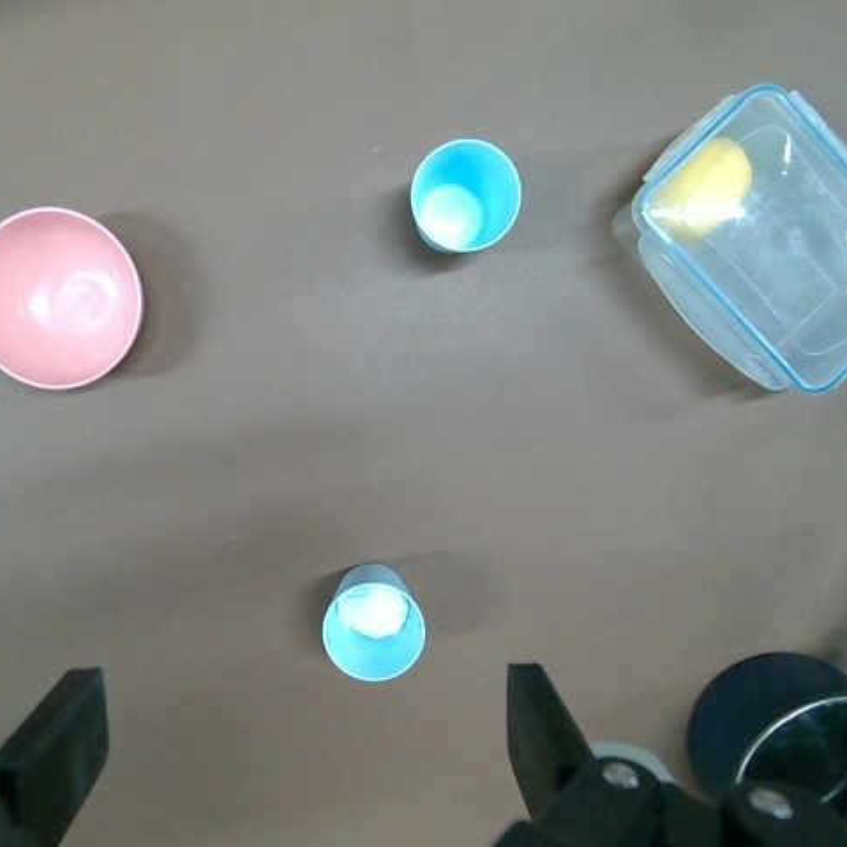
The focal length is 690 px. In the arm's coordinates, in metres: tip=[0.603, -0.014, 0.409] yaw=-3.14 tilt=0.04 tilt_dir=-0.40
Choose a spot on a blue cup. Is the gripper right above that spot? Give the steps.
Blue cup: at (374, 634)
Going straight down, the gripper lands at: (355, 448)
Gap right in the picture ≈ 0.016 m
Gap up in the picture ≈ -0.152 m
Picture right, in the arm's axes = (cos(yaw), sin(yaw)) = (cos(-3.14), sin(-3.14)) = (-1.000, -0.002)
Picture up, in the arm's axes = (-sin(yaw), cos(yaw)) = (0.002, -1.000)
Move = gap right · picture right + gap up · picture up = 0.016 · (-1.000, -0.002) + (-0.152) · (0.002, -1.000) = (-0.016, 0.152) m
Goal = tip + move = (0.603, -0.014) + (-0.016, 0.152) = (0.587, 0.138) m
Distance to move = √((-0.016)² + 0.152²) = 0.153 m
Lined up (within 0.02 m)? 0.153 ≥ 0.02, so no
